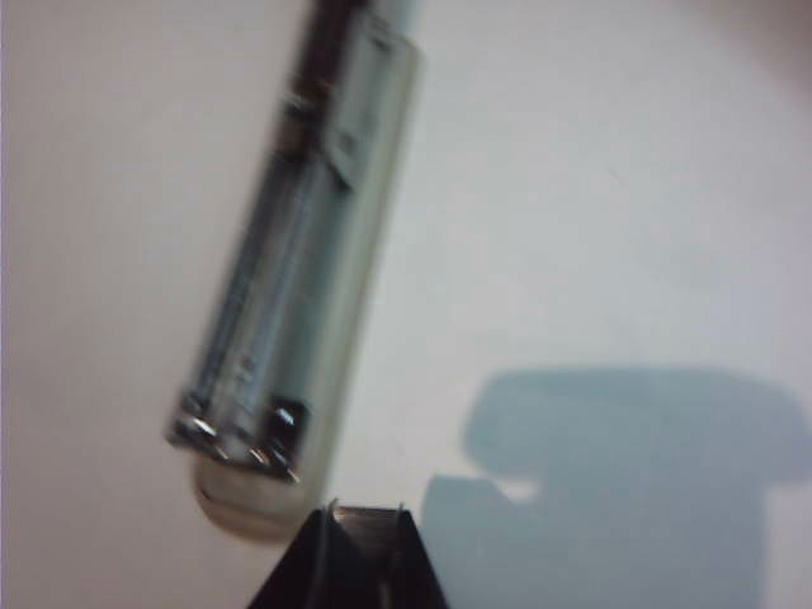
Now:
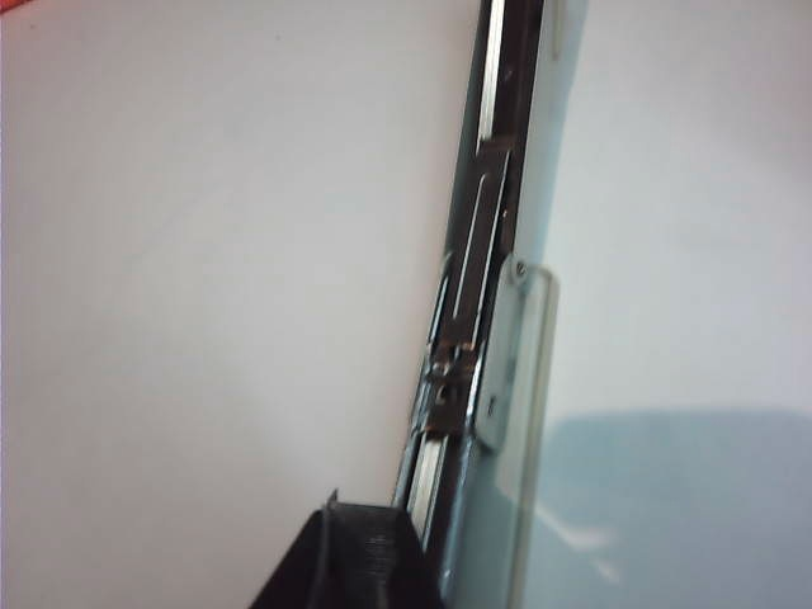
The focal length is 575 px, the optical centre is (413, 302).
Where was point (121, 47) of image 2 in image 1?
out of view
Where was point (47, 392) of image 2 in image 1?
out of view
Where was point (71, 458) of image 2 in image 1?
out of view
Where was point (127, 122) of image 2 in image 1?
out of view
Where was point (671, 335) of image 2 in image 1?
[506, 110]
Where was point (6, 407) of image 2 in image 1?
out of view
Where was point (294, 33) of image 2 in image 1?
out of view
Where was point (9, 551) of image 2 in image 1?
out of view
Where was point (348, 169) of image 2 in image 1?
out of view
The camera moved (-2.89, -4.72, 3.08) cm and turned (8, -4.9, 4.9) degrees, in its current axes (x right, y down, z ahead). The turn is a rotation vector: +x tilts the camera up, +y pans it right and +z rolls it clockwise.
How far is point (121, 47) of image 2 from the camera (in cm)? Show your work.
In image 1: out of view, so can't triangulate
Estimated depth ~ 32.7 cm
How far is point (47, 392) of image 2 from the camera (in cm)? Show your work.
In image 1: out of view, so can't triangulate
Estimated depth ~ 23.4 cm
